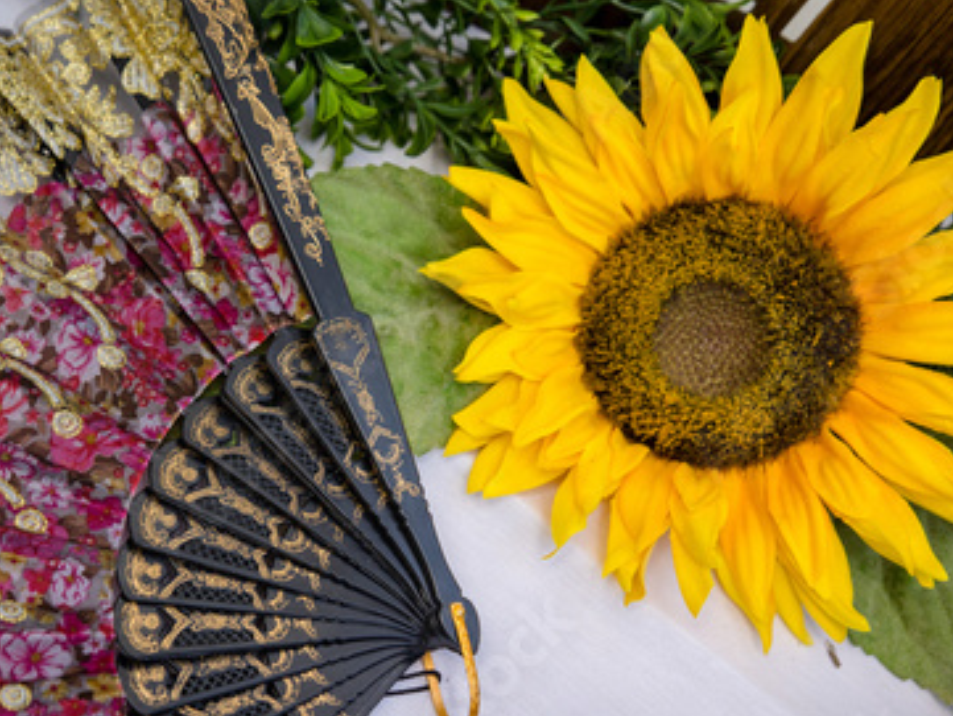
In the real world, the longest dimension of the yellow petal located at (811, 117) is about 5.8 cm.
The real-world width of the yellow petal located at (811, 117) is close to 1.9 cm.
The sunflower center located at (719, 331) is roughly 8.5 cm across.
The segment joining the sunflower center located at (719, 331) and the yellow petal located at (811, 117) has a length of 6.4 cm.
